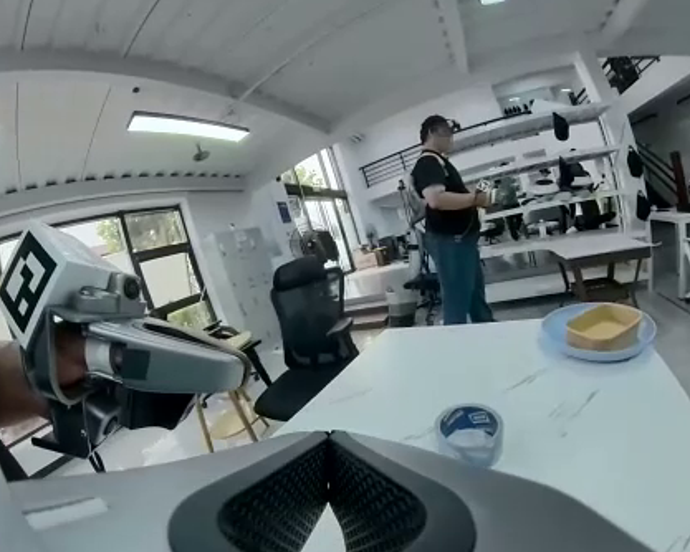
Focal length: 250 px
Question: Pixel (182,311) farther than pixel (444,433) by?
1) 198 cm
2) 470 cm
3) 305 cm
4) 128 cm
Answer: 3) 305 cm

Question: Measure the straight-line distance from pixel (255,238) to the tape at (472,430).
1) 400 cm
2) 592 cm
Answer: 1) 400 cm

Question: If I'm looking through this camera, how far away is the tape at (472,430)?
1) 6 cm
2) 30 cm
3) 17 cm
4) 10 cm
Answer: 2) 30 cm

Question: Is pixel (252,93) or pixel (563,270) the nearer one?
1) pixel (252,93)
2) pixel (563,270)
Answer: 2) pixel (563,270)

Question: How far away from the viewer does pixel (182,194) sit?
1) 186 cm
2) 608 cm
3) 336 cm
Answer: 3) 336 cm

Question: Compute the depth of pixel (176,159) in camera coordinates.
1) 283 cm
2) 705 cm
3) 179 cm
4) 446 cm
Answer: 1) 283 cm

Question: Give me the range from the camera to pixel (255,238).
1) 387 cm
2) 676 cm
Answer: 1) 387 cm

